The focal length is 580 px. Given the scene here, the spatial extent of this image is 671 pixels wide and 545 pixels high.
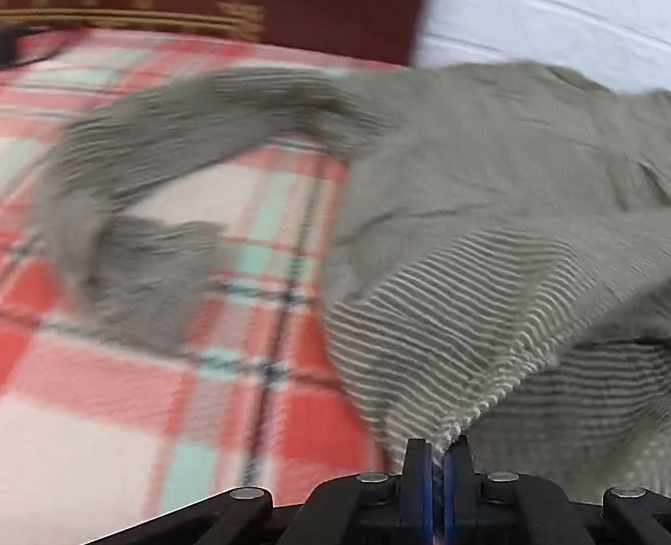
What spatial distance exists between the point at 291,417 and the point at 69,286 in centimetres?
10.8

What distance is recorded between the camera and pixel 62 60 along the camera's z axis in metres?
0.407

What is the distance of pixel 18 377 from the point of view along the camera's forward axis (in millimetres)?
186

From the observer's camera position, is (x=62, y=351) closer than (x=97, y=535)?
No

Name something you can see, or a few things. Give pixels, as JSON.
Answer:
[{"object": "grey-green checked shirt", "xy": [533, 223]}]

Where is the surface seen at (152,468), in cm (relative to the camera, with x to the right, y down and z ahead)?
(-6.0, 6.1, 16.8)

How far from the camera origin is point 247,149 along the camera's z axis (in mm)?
324

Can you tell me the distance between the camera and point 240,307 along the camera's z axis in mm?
226

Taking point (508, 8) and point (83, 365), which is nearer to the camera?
point (83, 365)

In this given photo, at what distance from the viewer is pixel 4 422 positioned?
171mm

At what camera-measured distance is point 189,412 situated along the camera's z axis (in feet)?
0.607

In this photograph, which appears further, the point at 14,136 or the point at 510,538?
the point at 14,136

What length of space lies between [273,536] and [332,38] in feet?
1.803

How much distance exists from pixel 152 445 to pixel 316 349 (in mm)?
73

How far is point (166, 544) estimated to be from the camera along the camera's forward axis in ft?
0.259

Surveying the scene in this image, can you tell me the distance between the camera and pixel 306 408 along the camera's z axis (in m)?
0.193

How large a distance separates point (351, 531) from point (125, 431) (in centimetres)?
11.9

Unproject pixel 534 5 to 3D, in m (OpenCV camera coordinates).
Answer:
(0.197, -0.284, 0.524)
